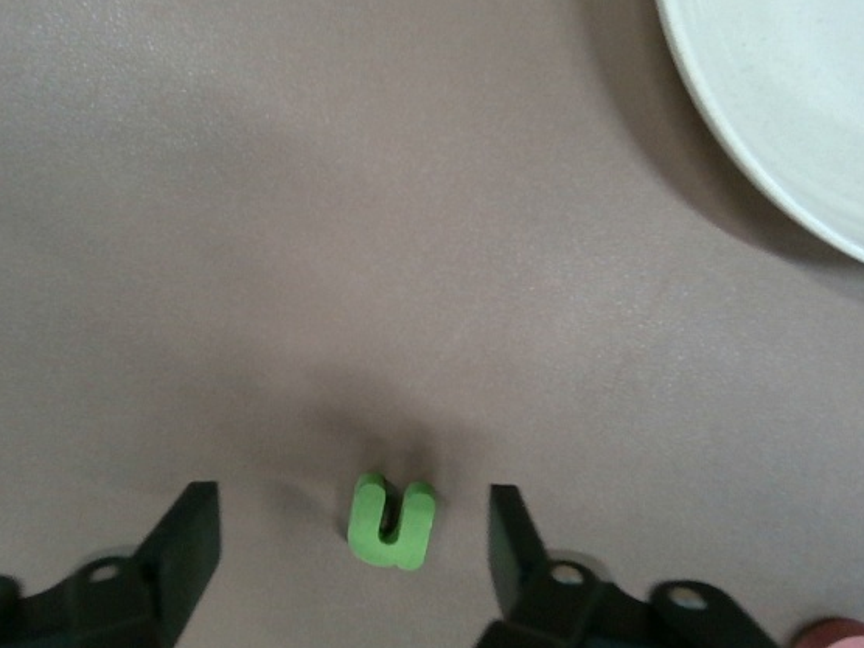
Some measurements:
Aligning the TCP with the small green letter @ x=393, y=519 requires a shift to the right.
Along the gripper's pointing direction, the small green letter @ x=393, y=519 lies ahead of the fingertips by 0.4 inches.
